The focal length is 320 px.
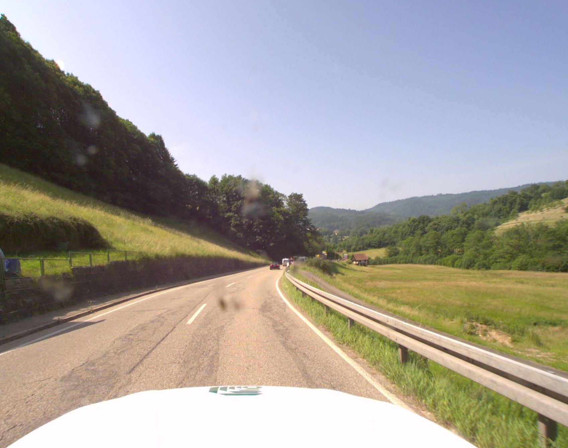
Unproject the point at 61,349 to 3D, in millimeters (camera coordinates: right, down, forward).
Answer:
(-4133, 2286, 5216)

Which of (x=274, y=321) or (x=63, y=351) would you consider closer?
(x=63, y=351)

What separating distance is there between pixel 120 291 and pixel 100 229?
333 inches

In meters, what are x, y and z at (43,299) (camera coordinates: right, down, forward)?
(-7.76, 2.35, 9.14)

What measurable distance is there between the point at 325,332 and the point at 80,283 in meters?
10.5

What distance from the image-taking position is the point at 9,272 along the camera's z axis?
8.26 metres

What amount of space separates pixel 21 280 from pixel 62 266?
2.76 meters

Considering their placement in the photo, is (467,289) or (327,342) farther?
(467,289)

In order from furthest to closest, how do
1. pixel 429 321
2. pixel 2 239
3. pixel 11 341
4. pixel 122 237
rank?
pixel 429 321 > pixel 122 237 > pixel 2 239 > pixel 11 341

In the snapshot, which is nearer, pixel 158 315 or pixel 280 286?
pixel 158 315

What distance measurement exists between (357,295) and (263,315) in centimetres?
3189

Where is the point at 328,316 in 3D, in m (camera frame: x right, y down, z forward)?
(1.05, 2.30, 8.22)

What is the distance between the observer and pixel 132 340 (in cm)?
587

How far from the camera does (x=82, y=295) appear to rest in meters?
11.9

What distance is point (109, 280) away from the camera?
15.0 metres

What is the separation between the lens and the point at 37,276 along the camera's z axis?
9.32m

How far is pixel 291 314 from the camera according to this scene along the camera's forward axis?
9.29 metres

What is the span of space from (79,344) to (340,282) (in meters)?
44.0

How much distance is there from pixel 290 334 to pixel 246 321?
166 centimetres

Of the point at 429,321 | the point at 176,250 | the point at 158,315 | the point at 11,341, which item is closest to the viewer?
the point at 11,341

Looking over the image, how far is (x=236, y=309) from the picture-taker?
10249 mm

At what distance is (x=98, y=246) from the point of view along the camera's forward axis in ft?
64.4

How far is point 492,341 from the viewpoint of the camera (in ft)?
87.3
